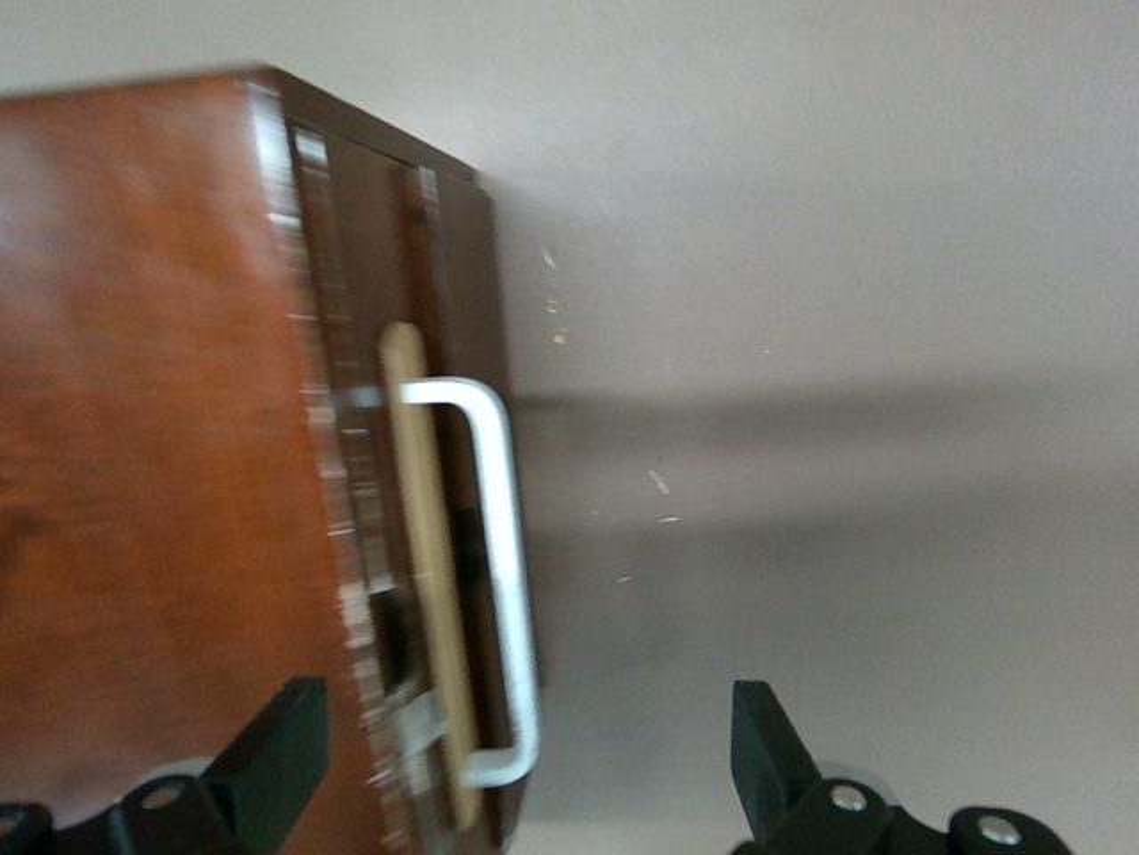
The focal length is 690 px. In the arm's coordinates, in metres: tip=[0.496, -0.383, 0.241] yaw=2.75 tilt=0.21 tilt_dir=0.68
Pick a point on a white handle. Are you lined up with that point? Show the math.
White handle: at (492, 766)
Where the gripper would land: (601, 425)
Error right in the image ≈ -0.031 m
Error up in the image ≈ -0.088 m
Image right, in the arm's axes = (cos(yaw), sin(yaw)) = (cos(2.75), sin(2.75)) = (-0.924, 0.382)
Image up, in the arm's axes = (-sin(yaw), cos(yaw)) = (-0.382, -0.924)
Move = error right × image right + error up × image up = -0.031 × (-0.924, 0.382) + (-0.088) × (-0.382, -0.924) = (0.062, 0.069) m
Target = tip + move = (0.496, -0.383) + (0.062, 0.069) = (0.558, -0.314) m
Distance to move = √(0.062² + 0.069²) = 0.093 m
Lined up (within 0.02 m)? 0.093 ≥ 0.02, so no
